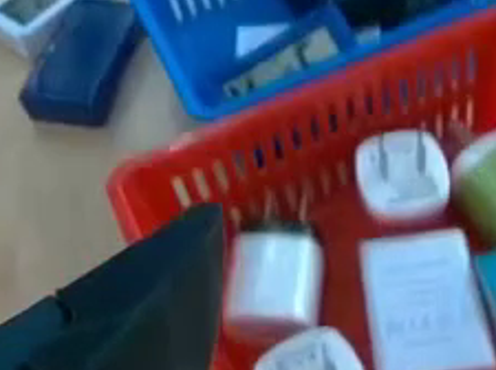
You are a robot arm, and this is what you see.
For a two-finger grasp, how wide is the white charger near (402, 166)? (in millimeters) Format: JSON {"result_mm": 31}
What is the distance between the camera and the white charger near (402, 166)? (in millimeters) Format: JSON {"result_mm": 241}
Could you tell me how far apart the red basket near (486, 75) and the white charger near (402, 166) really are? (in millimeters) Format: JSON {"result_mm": 54}
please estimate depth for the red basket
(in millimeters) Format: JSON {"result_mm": 269}
